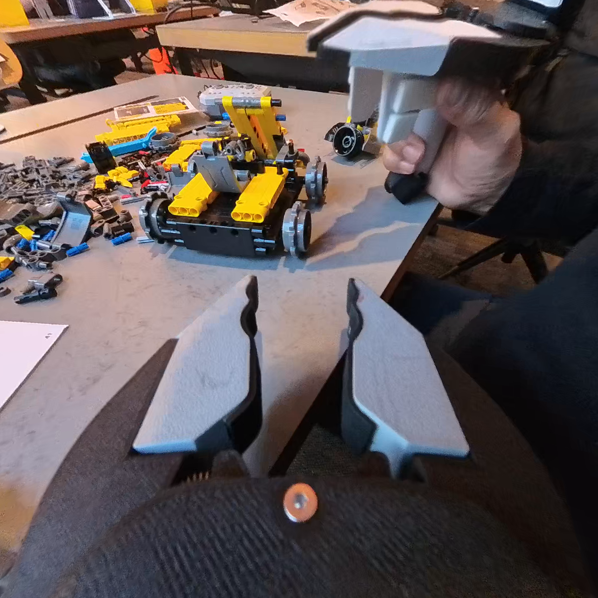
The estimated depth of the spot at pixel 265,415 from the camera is 5.5 inches.
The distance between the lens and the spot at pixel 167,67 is 111.5 inches.
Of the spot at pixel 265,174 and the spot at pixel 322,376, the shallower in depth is the spot at pixel 322,376.
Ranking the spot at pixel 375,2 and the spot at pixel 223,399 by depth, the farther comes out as the spot at pixel 375,2.
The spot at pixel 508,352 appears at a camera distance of 5.8 inches.
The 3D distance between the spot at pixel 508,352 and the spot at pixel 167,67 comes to 148.7 inches.
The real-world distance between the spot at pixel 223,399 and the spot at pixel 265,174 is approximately 8.0 inches.
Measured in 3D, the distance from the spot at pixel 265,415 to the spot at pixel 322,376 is 1.4 inches.
